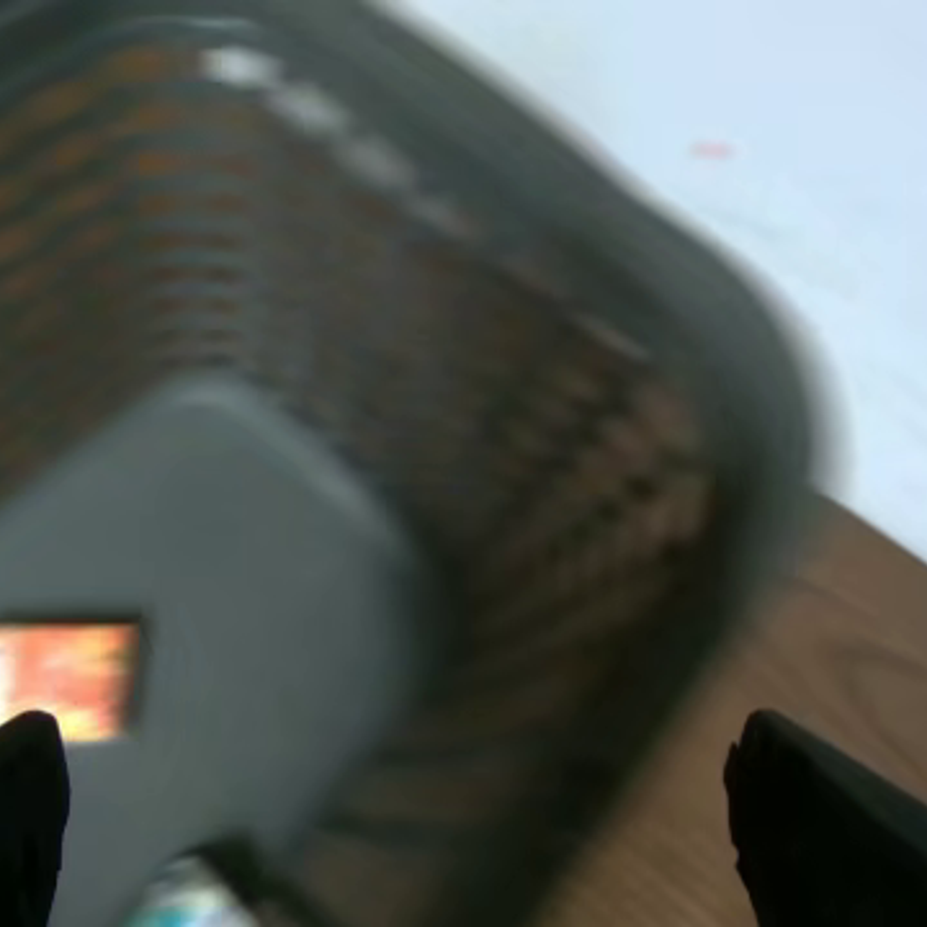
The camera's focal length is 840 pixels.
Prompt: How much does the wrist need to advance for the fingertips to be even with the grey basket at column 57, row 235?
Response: Looks like 27.6 centimeters.

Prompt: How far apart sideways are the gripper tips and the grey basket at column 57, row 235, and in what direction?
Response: 13.7 centimeters to the left, approximately.

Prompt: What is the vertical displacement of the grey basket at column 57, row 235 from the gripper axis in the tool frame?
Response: 0.7 centimeters up relative to the gripper axis.

